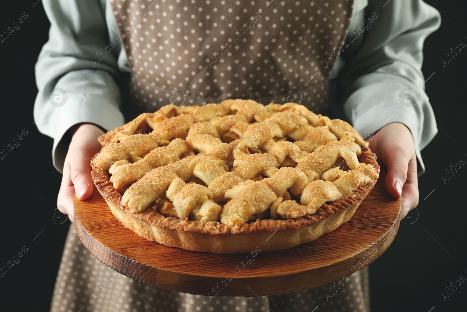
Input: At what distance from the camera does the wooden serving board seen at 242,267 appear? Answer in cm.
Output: 47.6
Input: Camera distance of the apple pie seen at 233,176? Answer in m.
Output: 0.516
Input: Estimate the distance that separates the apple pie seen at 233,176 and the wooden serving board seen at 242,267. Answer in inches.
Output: 3.4
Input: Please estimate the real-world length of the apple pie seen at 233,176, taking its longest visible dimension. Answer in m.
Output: 0.265
